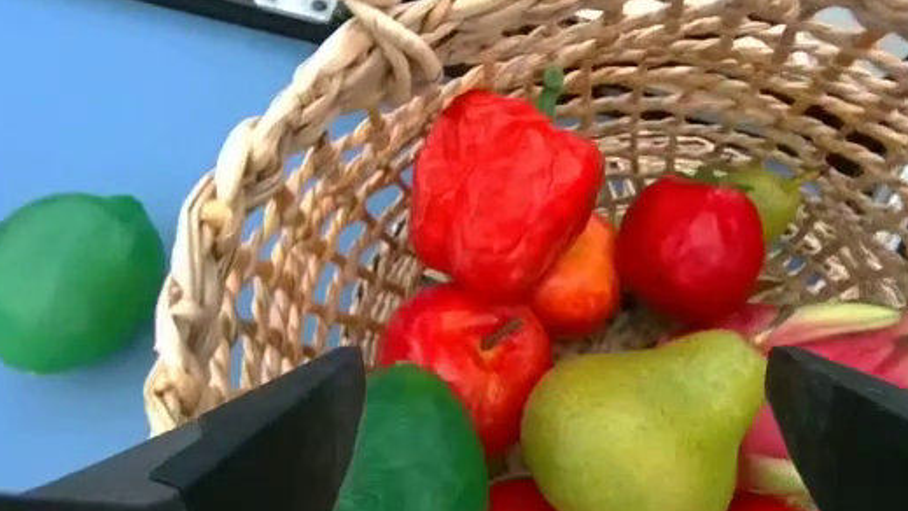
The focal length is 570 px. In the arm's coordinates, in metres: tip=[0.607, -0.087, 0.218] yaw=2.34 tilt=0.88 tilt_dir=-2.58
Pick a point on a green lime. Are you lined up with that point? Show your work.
Green lime: at (406, 478)
Going straight down, the gripper lands at: (475, 465)
Error right in the picture: about -0.023 m
Error up in the picture: about -0.006 m
Picture right, in the arm's axes = (cos(yaw), sin(yaw)) = (cos(2.34), sin(2.34)) = (-0.696, 0.718)
Picture up, in the arm's axes = (-sin(yaw), cos(yaw)) = (-0.718, -0.696)
Move = error right * picture right + error up * picture up = -0.023 * (-0.696, 0.718) + (-0.006) * (-0.718, -0.696) = (0.020, -0.012) m
Target = tip + move = (0.607, -0.087) + (0.020, -0.012) = (0.627, -0.099) m
Distance to move = sqrt(0.020^2 + (-0.012)^2) = 0.023 m
Lined up (within 0.02 m)? 0.023 >= 0.02, so no
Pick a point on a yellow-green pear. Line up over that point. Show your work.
Yellow-green pear: at (639, 436)
Going straight down, the gripper lands at: (475, 465)
Error right in the picture: about 0.054 m
Error up in the picture: about 0.009 m
Picture right, in the arm's axes = (cos(yaw), sin(yaw)) = (cos(2.34), sin(2.34)) = (-0.696, 0.718)
Picture up, in the arm's axes = (-sin(yaw), cos(yaw)) = (-0.718, -0.696)
Move = error right * picture right + error up * picture up = 0.054 * (-0.696, 0.718) + 0.009 * (-0.718, -0.696) = (-0.044, 0.033) m
Target = tip + move = (0.607, -0.087) + (-0.044, 0.033) = (0.563, -0.054) m
Distance to move = sqrt((-0.044)^2 + 0.033^2) = 0.055 m
Lined up already (within 0.02 m)? 0.055 >= 0.02, so no
